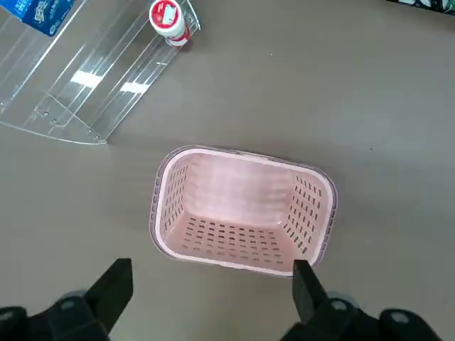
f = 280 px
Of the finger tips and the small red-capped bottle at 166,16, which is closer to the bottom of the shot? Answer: the finger tips
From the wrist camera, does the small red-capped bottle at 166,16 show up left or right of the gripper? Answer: left
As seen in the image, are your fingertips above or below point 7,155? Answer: below
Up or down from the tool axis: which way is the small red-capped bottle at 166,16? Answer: up
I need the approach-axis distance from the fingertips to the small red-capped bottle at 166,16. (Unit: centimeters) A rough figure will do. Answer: 32cm
